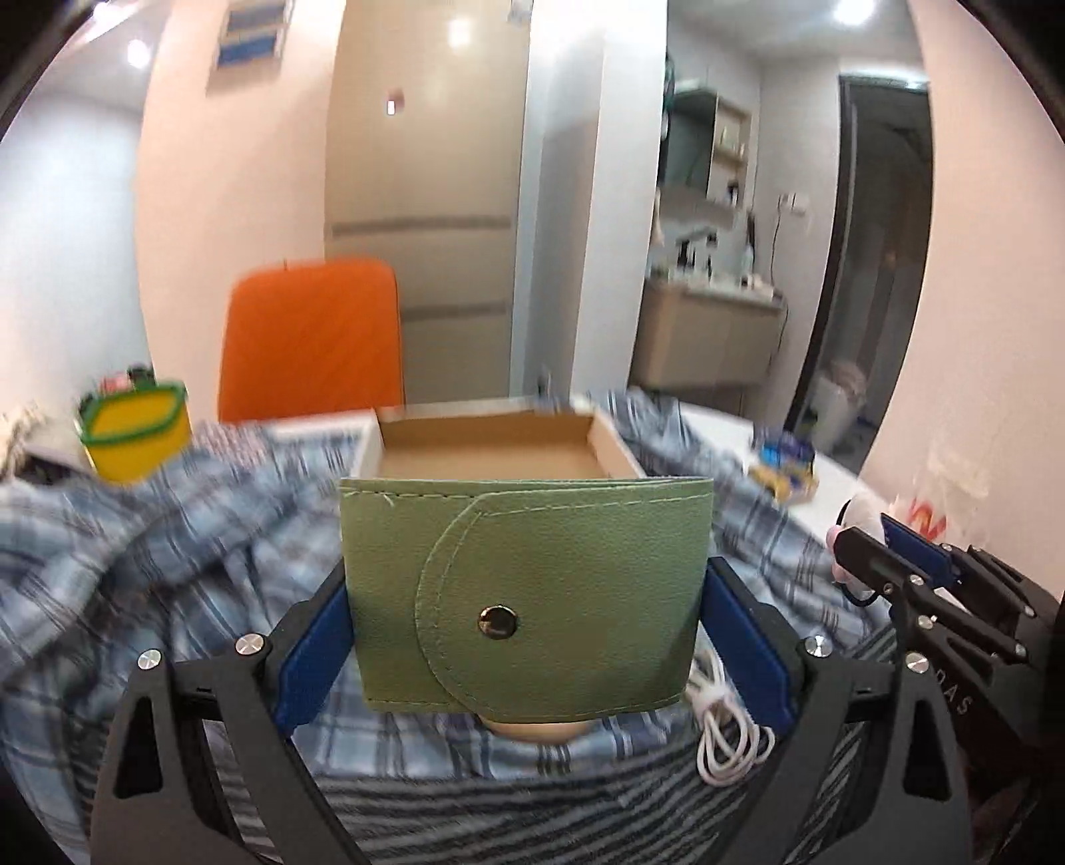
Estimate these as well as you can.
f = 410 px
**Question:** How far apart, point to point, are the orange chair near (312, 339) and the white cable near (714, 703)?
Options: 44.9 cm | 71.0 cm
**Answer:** 71.0 cm

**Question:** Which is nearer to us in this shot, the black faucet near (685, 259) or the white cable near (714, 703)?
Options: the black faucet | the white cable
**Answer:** the white cable

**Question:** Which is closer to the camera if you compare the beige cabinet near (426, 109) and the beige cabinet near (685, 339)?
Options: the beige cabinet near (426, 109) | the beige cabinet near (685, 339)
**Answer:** the beige cabinet near (426, 109)

